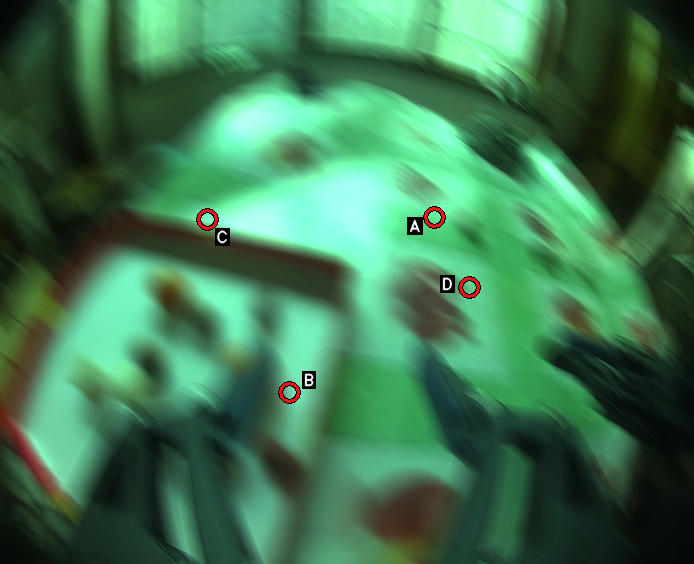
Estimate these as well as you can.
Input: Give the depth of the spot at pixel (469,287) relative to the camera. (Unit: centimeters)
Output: 24.2 cm
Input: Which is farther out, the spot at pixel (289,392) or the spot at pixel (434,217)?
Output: the spot at pixel (434,217)
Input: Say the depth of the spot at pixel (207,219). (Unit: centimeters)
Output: 26.7 cm
